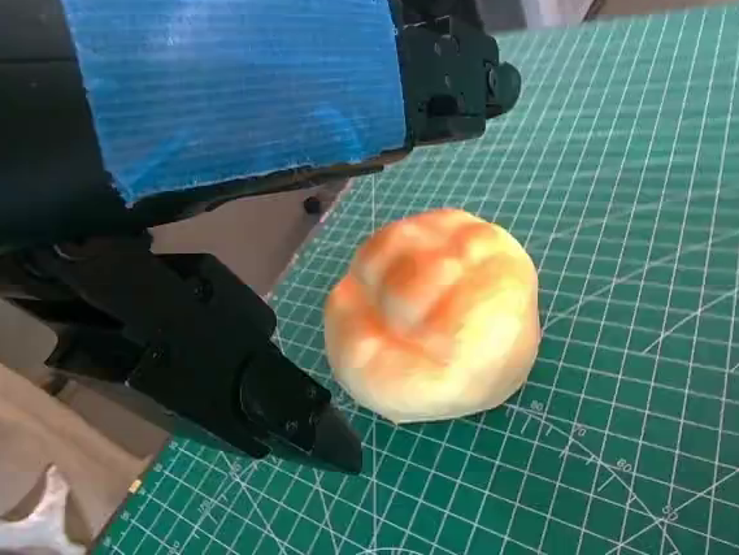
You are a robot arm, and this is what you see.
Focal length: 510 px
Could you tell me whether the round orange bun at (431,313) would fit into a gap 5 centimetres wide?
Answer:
No
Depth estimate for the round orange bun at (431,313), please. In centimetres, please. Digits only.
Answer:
15.9
